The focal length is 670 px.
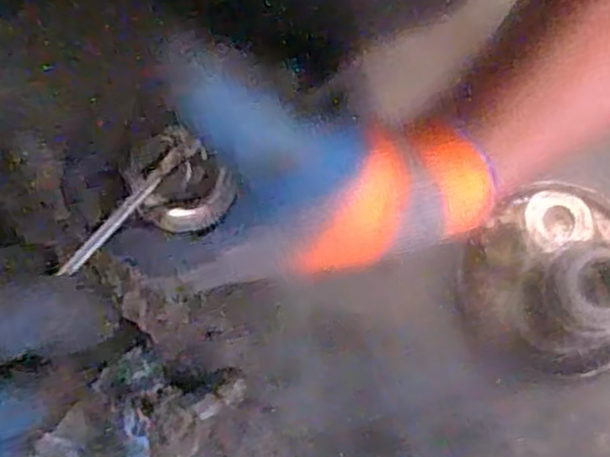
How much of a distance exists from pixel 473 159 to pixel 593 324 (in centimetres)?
28.4

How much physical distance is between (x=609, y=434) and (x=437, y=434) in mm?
136

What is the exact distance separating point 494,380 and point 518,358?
26mm

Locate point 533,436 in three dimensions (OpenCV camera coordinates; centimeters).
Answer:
(17.9, 16.2, 51.5)

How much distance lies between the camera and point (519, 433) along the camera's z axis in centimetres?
51.5

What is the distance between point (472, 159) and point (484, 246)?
0.302 m

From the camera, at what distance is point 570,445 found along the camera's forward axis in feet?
1.678

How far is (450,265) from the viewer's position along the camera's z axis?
0.543 metres

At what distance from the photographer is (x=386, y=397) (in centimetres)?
52.8

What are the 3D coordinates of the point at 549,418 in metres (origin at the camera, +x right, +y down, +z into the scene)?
(0.192, 0.149, 0.515)

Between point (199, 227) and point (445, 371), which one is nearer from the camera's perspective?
point (199, 227)

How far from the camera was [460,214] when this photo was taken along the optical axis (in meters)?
0.257

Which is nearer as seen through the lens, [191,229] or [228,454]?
[191,229]

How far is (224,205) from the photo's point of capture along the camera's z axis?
226 mm

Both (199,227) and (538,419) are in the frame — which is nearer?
(199,227)

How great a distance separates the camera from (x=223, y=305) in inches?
19.42

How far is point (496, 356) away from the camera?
52.9 centimetres

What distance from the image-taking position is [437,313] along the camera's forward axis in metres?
0.539

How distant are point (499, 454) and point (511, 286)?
0.428 feet

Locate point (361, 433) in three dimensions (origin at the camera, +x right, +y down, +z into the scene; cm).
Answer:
(4.4, 15.9, 52.3)
